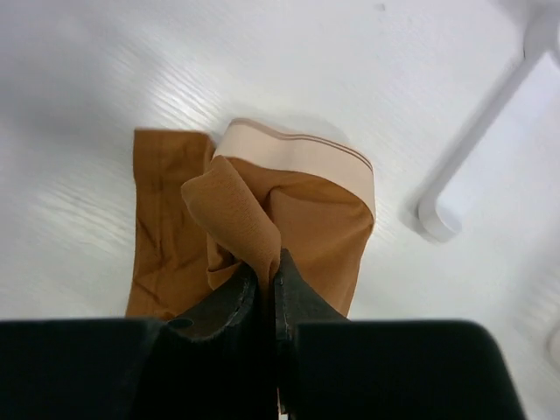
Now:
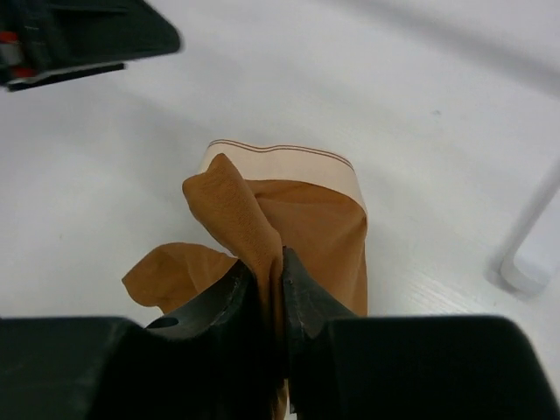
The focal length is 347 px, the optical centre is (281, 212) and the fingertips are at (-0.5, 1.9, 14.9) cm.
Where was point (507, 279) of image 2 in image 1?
[424, 225]
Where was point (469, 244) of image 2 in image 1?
[392, 183]
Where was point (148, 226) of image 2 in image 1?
out of view
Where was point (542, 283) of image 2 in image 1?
[456, 232]
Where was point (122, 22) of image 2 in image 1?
out of view
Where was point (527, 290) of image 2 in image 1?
[441, 237]
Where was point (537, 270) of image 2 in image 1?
[453, 218]
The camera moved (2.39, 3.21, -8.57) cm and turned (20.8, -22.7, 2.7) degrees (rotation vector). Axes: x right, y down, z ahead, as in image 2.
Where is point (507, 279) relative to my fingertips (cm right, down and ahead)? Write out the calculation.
Match in image 1: (424, 225)
Lens distortion: small
Corrected for the turn = (424, 225) rotated by (-20.8, 22.7, -2.7) degrees = (663, 374)
Parallax in x = 663 − 507 = 156 px
Pixels from centre = 663 − 281 = 382 px
Depth = (focal length × move right − pixels from centre × move ahead) / parallax = (347 × 2.39 − 382 × (-8.57)) / 156 = (829.33 − (-3273.74)) / 156 = 4103.07 / 156 = 26.3 cm
Right of the camera ≈ 17.3 cm
Down from the camera ≈ 5.1 cm
Offset = (right, down, depth) − fingertips = (17.3, 5.1, 26.3) − (-0.5, 1.9, 14.9) = (17.8, 3.2, 11.4) cm
Would the fingertips close on that exact spot? no
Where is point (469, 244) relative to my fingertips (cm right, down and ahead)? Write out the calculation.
Match in image 1: (392, 183)
Lens distortion: small
Corrected for the turn = (392, 183) rotated by (-20.8, 22.7, -2.7) degrees = (588, 312)
Parallax in x = 588 − 469 = 119 px
Pixels from centre = 588 − 281 = 307 px
Depth = (focal length × move right − pixels from centre × move ahead) / parallax = (347 × 2.39 − 307 × (-8.57)) / 119 = (829.33 − (-2630.99)) / 119 = 3460.32 / 119 = 29.1 cm
Right of the camera = (x − centre x) × depth / focal length = (469 − 281) × 29.1 / 347 = 15.8 cm
Down from the camera = (y − centre y) × depth / focal length = (244 − 212) × 29.1 / 347 = 2.7 cm
Offset = (right, down, depth) − fingertips = (15.8, 2.7, 29.1) − (-0.5, 1.9, 14.9) = (16.3, 0.8, 14.2) cm
Would the fingertips close on that exact spot? no
